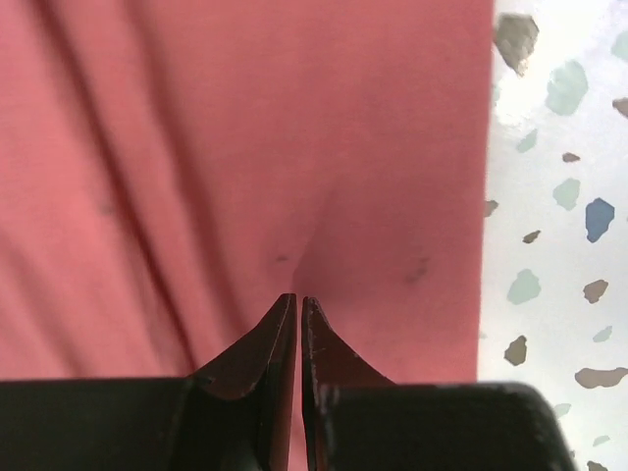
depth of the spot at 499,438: 31 mm.
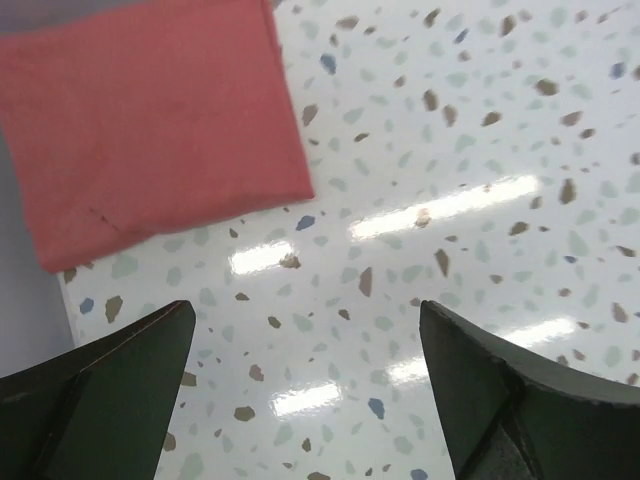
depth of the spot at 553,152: 368 mm.
